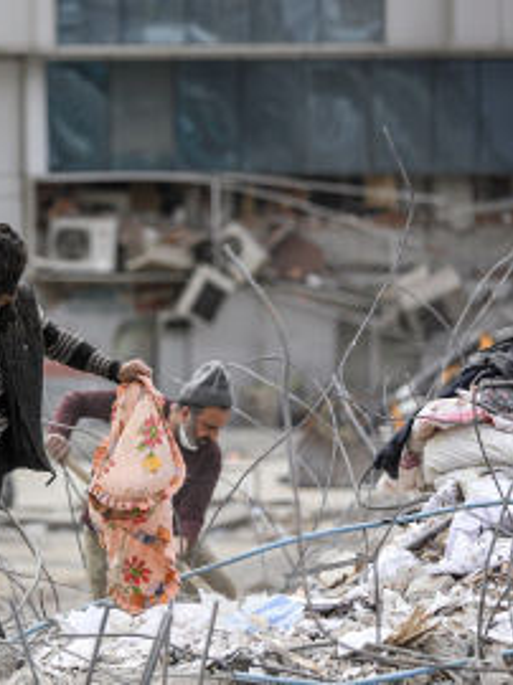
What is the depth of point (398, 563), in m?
15.485
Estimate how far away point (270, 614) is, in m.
14.310
